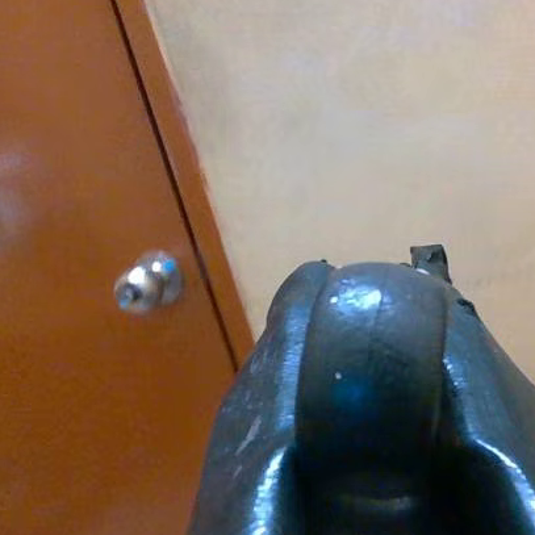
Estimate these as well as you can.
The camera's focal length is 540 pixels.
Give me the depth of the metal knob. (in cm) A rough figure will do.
58 cm

